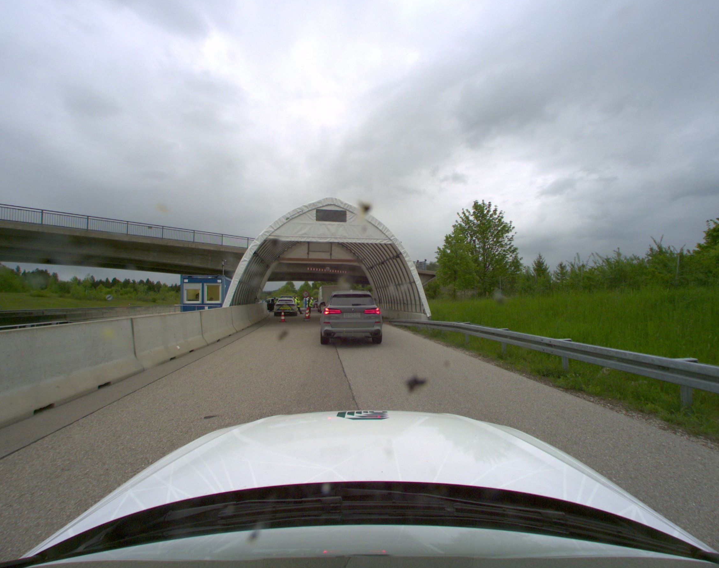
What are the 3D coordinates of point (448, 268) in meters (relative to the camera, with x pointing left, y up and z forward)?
(-7.62, 1.32, 26.67)

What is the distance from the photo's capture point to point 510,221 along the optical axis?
32161 mm

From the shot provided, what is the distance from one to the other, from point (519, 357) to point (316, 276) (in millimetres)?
38327

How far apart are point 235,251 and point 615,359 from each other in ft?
102

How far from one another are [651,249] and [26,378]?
74.4 feet

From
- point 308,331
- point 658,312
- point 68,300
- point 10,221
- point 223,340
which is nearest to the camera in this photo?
point 658,312

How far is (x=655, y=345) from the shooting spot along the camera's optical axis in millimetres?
6038

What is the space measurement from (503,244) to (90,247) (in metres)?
38.6

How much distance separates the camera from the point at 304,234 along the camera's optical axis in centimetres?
1602

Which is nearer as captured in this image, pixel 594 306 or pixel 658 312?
pixel 658 312

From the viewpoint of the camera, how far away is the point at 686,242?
14.5 m

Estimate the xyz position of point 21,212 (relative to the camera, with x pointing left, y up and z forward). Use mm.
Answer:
(24182, 5022, 22207)

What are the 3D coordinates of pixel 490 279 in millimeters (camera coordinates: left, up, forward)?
(-13847, 426, 32791)

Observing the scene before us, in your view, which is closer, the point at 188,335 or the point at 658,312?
the point at 658,312

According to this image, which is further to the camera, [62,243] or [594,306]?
[62,243]

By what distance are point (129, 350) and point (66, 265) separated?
37098mm

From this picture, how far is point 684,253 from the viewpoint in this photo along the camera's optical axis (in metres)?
12.3

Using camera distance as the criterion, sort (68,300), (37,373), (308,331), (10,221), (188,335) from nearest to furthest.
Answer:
(37,373) → (188,335) → (308,331) → (10,221) → (68,300)

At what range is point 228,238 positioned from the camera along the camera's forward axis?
101 ft

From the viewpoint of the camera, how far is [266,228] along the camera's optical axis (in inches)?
617

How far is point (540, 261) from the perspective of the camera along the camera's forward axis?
56967mm

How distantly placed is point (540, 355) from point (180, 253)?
3137 cm

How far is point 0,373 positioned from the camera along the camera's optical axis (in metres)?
3.90
